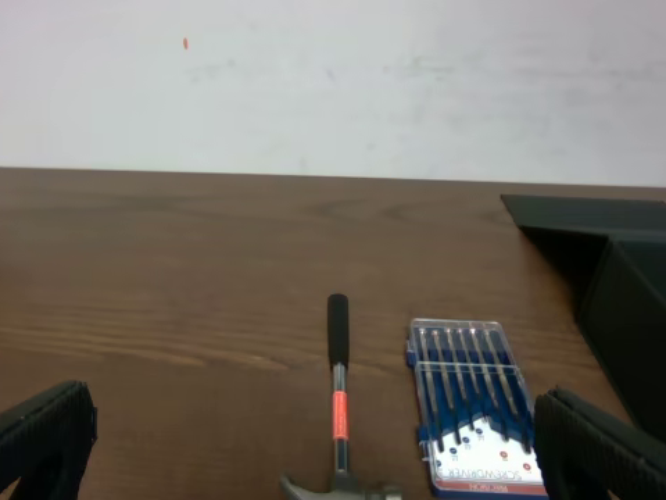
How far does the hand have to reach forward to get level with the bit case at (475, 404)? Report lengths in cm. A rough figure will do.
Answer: About 14 cm, forward only.
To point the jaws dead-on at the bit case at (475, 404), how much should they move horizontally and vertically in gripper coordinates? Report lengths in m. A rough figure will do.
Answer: Shift 0.10 m to the right and 0.14 m down.
